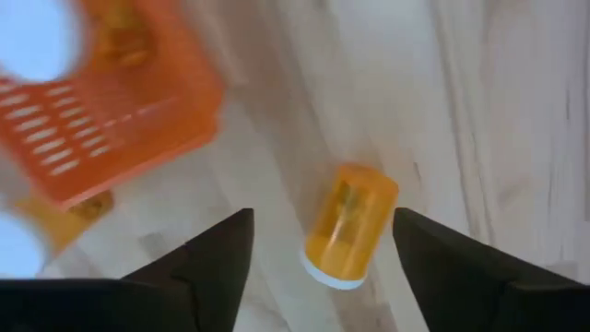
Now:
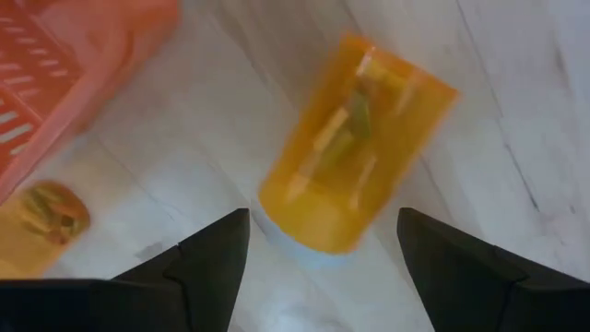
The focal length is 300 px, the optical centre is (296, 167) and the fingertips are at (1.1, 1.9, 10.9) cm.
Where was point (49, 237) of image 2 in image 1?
[81, 212]
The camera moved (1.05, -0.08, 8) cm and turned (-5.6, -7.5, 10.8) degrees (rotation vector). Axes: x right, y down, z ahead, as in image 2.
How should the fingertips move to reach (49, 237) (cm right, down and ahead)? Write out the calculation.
Same point in image 1: (81, 212)
Lens distortion: small
With the camera's turn undone = (81, 212) rotated by (5.6, 7.5, -10.8) degrees = (146, 213)
Parallax in x = 146 - 49 = 97 px
Pixels from centre = 146 - 296 = -150 px
Depth = (focal length · move right - pixels from centre · move ahead) / parallax = (300 · 1.05 - (-150) · 8) / 97 = (315 - (-1200)) / 97 = 1515 / 97 = 15.6 cm
Right of the camera ≈ -13.0 cm
Down from the camera ≈ 3.7 cm
Offset = (right, down, depth) - fingertips = (-13.0, 3.7, 15.6) - (1.1, 1.9, 10.9) = (-14.1, 1.8, 4.7) cm
Between the fingers? no
